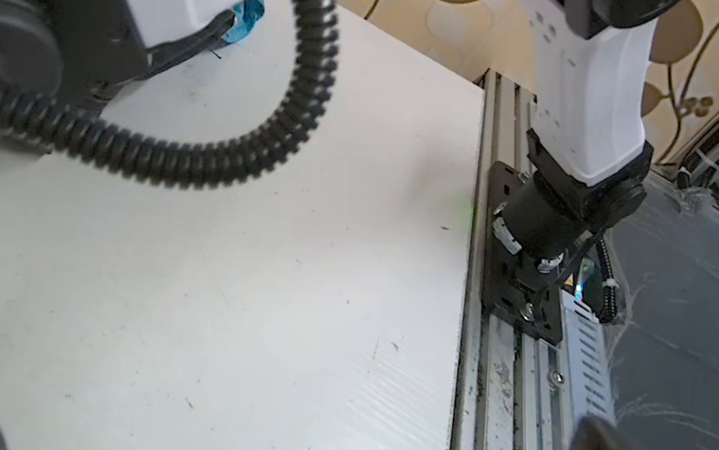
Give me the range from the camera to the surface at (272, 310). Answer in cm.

Close to 39.6cm.

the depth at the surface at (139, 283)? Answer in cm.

Close to 35.9cm.

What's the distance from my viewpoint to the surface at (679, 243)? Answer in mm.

About 711mm from the camera.

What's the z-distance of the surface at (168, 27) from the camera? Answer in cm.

Roughly 14.9cm from the viewpoint.

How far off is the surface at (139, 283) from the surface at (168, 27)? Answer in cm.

Around 24.4cm.

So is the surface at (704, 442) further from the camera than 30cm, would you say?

Yep

